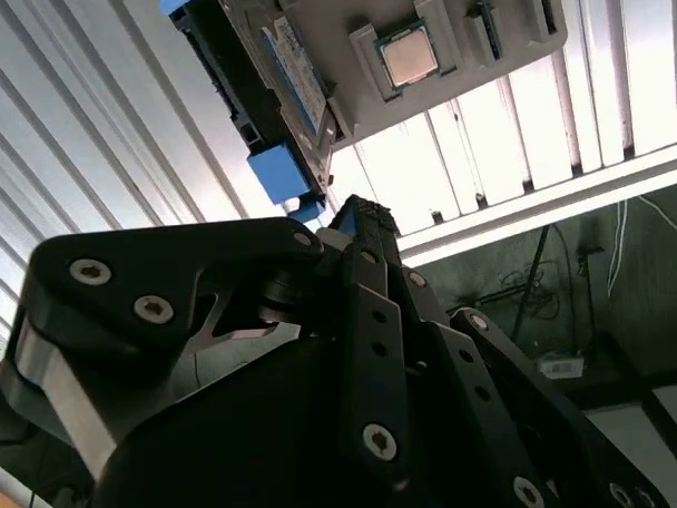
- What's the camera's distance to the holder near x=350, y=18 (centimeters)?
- 30 cm.
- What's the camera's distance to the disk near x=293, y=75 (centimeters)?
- 24 cm.
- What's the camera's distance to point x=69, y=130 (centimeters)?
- 37 cm.
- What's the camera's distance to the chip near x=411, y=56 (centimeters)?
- 30 cm.
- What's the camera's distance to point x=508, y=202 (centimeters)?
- 38 cm.
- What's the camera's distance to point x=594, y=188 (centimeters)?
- 37 cm.
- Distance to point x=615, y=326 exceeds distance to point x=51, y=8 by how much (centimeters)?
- 120 cm.
